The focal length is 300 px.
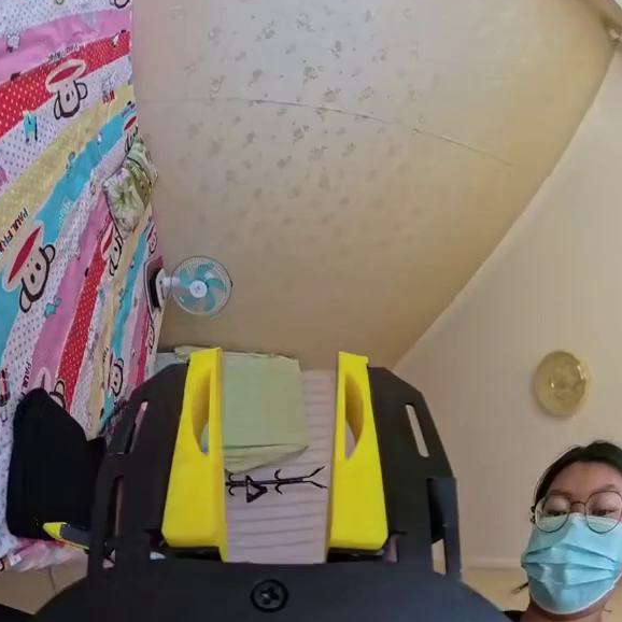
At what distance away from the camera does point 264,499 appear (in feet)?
8.45

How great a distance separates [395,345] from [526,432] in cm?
185.8

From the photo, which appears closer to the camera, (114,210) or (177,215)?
(114,210)

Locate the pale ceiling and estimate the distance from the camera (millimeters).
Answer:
(365, 101), 1449 millimeters

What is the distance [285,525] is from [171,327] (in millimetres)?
2253

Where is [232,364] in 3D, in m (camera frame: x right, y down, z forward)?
(-0.797, 0.536, 2.985)

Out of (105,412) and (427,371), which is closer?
(105,412)

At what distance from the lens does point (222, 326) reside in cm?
276.9

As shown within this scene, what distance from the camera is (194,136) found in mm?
1441

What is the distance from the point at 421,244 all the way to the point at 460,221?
0.36m

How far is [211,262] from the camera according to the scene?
1869 mm

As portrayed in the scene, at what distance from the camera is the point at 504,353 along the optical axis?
228.8cm

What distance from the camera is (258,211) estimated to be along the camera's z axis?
1925mm

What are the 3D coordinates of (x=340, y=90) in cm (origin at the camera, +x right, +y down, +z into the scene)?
(17.5, -116.9, 139.2)

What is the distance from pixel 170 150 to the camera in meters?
1.47

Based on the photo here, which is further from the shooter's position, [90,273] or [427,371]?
[427,371]

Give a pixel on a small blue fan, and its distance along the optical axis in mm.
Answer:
[199, 287], 1884 mm

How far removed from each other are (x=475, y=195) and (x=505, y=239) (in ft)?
2.12

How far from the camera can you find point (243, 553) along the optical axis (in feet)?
7.33
